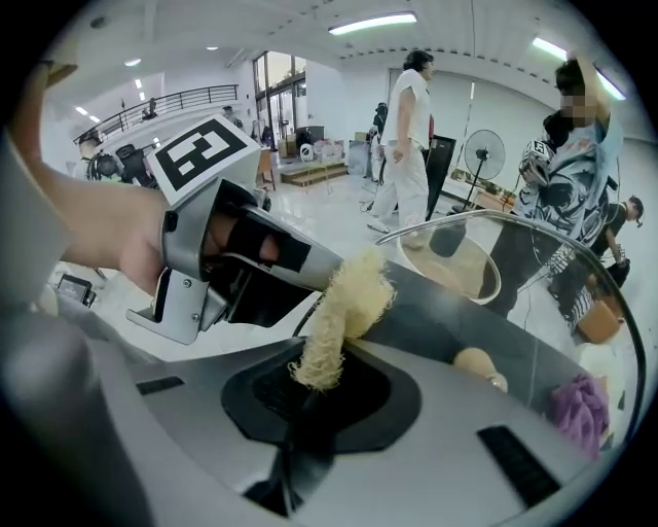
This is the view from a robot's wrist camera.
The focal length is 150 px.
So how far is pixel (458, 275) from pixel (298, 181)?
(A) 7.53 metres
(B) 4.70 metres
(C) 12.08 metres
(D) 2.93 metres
D
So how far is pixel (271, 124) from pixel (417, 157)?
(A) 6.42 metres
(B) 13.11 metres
A
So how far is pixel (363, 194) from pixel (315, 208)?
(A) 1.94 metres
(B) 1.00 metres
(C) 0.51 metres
B
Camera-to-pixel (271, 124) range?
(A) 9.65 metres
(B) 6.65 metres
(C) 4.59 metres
C
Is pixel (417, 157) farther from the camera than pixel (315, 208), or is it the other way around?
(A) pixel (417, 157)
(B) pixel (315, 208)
B
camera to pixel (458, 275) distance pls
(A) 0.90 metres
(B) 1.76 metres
A
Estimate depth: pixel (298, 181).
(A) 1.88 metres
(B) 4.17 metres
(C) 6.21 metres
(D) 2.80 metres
D
